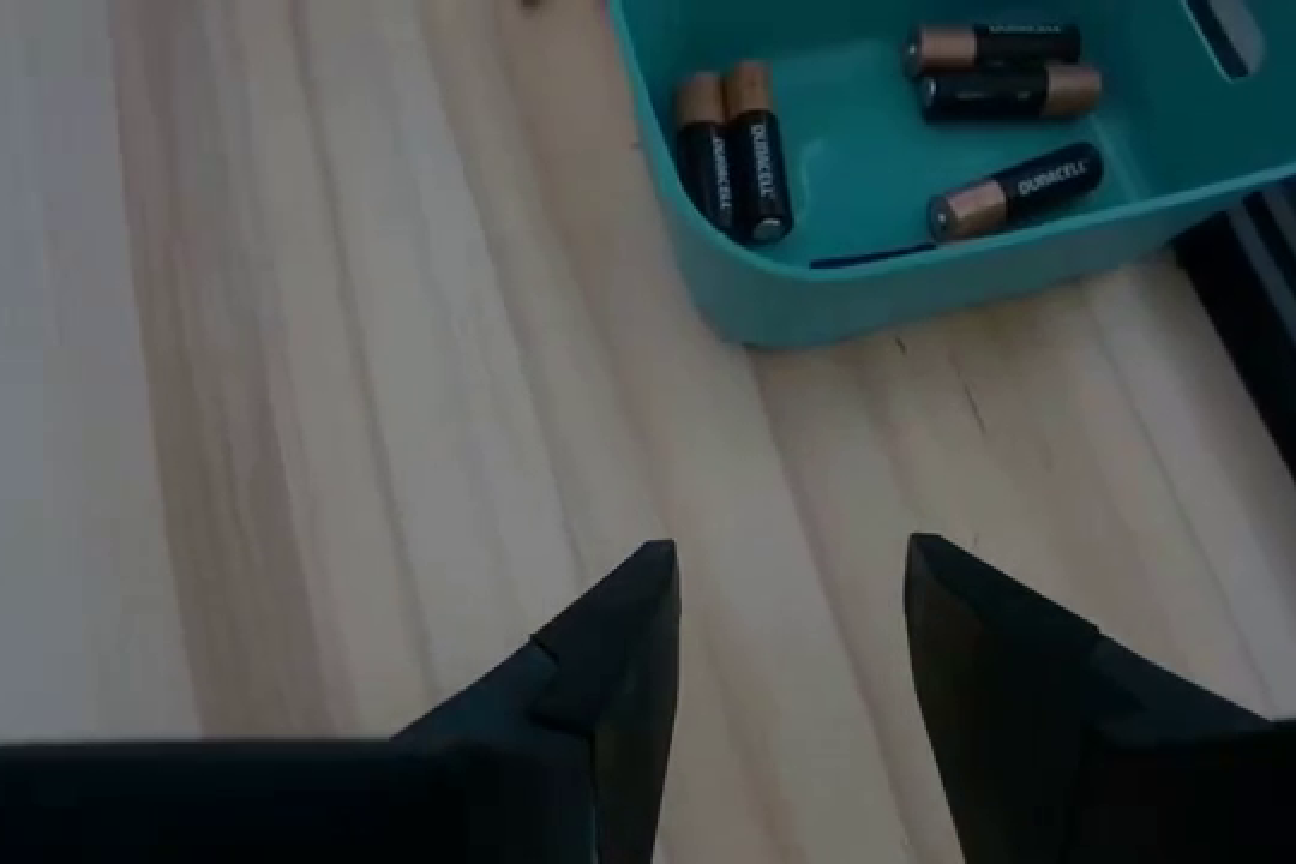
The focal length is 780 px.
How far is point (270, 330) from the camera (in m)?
0.20
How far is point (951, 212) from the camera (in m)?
0.20
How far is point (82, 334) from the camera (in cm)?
19.1
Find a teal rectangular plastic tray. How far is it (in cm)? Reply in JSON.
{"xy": [1201, 133], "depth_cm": 19.5}
